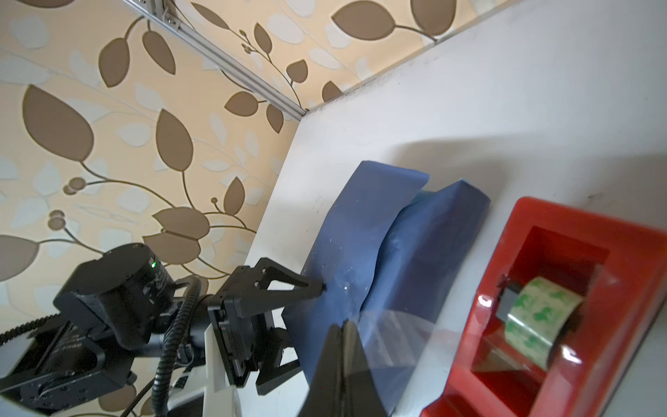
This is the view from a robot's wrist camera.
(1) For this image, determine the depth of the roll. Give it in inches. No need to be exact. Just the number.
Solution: 4
